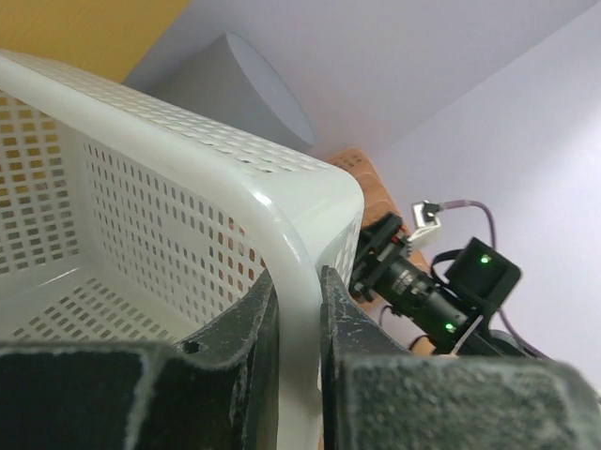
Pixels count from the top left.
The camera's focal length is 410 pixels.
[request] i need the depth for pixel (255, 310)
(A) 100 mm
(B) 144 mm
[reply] A
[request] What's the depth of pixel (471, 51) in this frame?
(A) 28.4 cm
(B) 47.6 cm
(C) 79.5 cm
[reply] C
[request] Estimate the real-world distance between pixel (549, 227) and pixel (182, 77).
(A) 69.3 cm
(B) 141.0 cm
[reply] A
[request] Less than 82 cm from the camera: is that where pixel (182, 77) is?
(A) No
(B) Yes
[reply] B
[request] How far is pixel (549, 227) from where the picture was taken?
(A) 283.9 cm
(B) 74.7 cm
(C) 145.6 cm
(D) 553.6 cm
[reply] B
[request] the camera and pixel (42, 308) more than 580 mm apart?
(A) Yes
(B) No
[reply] B
